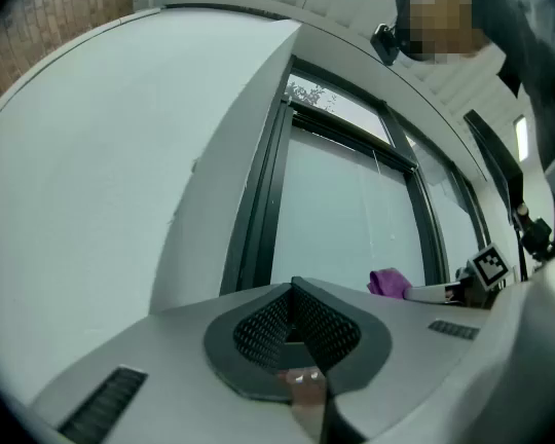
Depth to point (422, 196), please. Use cm. Answer in JSON.
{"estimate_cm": 63.5}
Given point (268, 163) and point (375, 252), return the one closer to the camera. Answer in JSON.
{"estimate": "point (268, 163)"}
At what distance from the camera does point (407, 200) appear (cm)? Answer in JSON.
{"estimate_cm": 67.9}
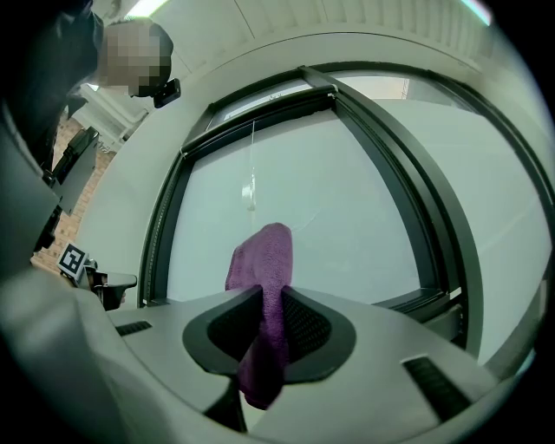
Depth to the cloth at (262, 269), please. Use cm. Answer in JSON.
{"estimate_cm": 11.0}
Given point (305, 214) and point (303, 152), return the one closer to the camera. Answer in JSON.
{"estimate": "point (305, 214)"}
At what distance from the camera does point (223, 179) appear (cm)? Answer in JSON.
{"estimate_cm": 51.8}
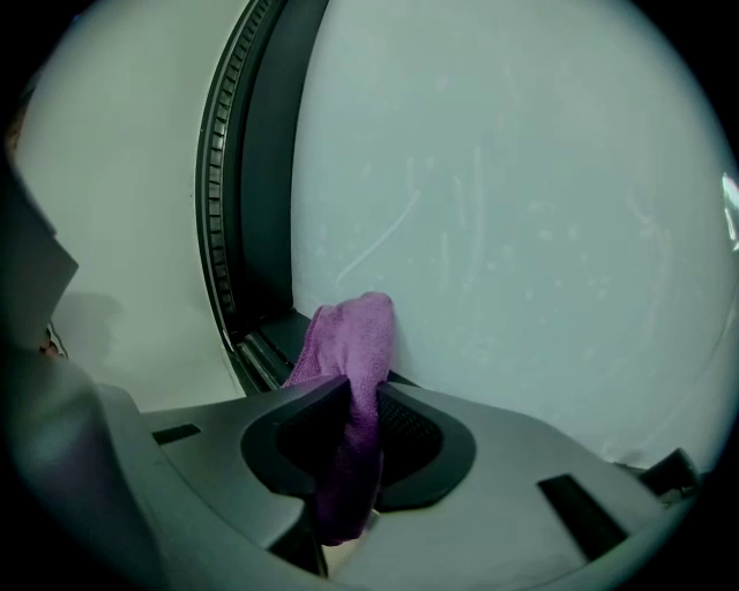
Depth to the cloth at (352, 336), please. Use cm. Answer in JSON.
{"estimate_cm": 11.5}
Given point (418, 270) and point (493, 169), return the one closer to the camera. Answer in JSON.
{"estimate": "point (493, 169)"}
At what distance from the camera does point (392, 202) appear (cm)? Answer in JSON.
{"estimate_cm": 10.7}
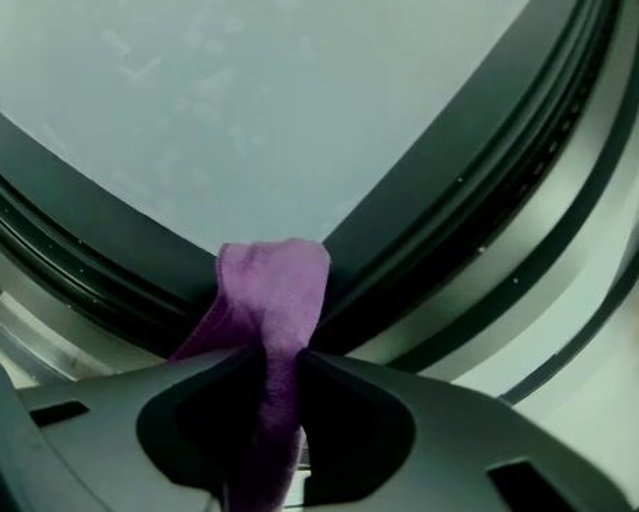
Depth to the cloth at (270, 302), please. Use cm. Answer in JSON.
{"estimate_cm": 10.9}
At what distance from the camera does point (116, 175) appear (cm)? Answer in JSON.
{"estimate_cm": 9.9}
